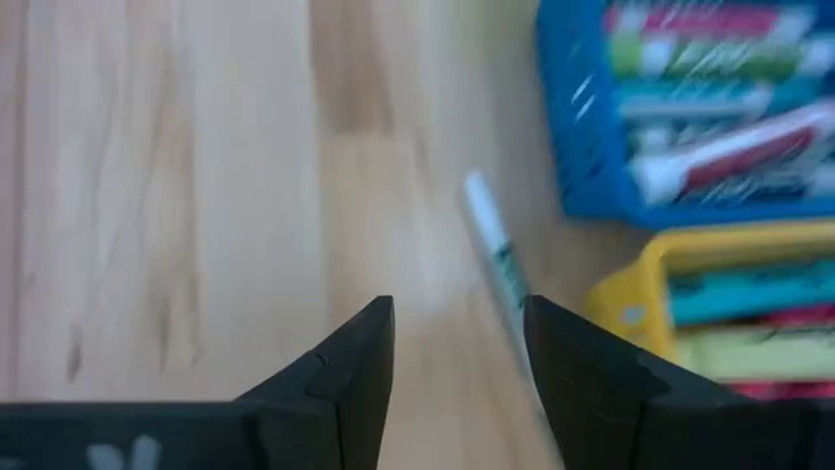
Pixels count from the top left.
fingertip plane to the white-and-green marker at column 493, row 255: 2.2 inches
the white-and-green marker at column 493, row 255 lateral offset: right 0.7 inches
